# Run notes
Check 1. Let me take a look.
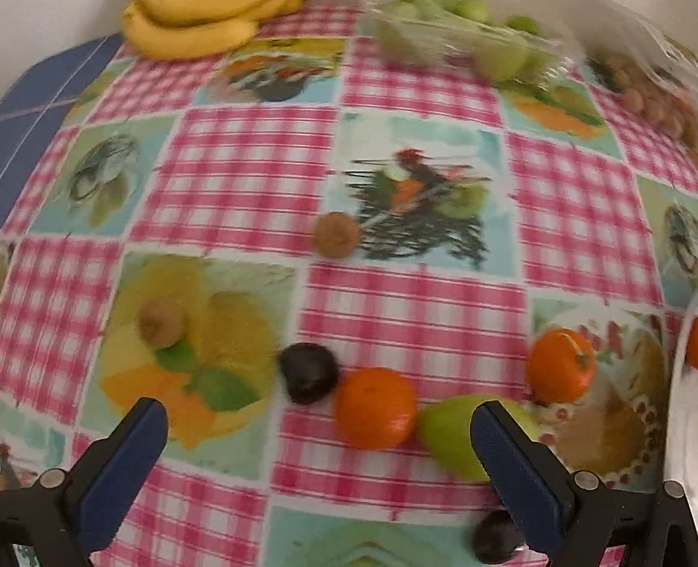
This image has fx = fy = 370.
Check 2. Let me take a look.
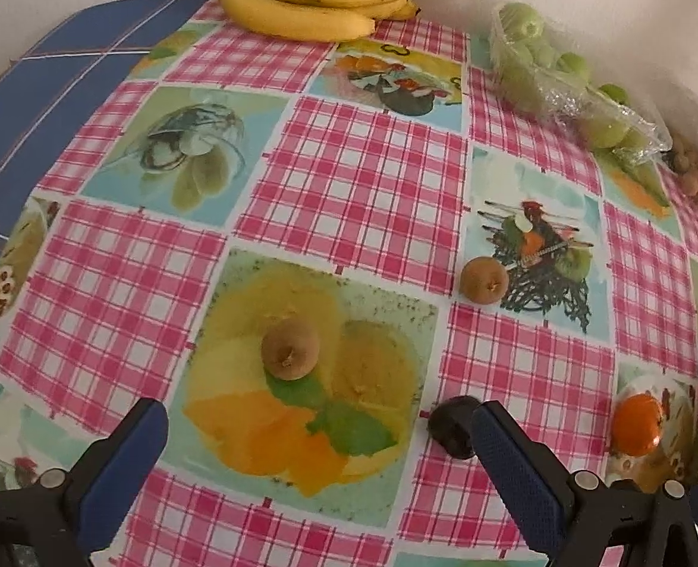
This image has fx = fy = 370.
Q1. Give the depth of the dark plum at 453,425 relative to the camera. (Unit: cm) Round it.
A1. 14

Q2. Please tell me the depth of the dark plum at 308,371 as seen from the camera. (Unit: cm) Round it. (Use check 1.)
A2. 15

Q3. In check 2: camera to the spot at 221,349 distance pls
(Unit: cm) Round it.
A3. 16

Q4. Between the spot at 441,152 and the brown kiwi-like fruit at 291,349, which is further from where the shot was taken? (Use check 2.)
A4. spot at 441,152

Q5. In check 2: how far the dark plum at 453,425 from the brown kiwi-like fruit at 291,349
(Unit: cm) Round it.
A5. 8

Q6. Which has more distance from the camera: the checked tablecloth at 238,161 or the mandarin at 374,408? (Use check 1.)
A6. checked tablecloth

